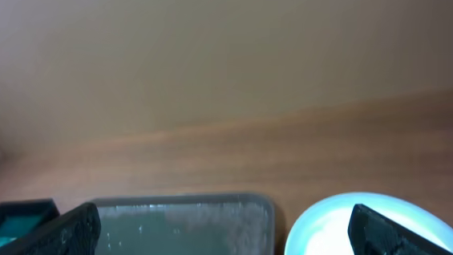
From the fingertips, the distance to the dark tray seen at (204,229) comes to 0.337 m.
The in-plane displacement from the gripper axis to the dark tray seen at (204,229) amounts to 0.032 m left and 0.250 m down.
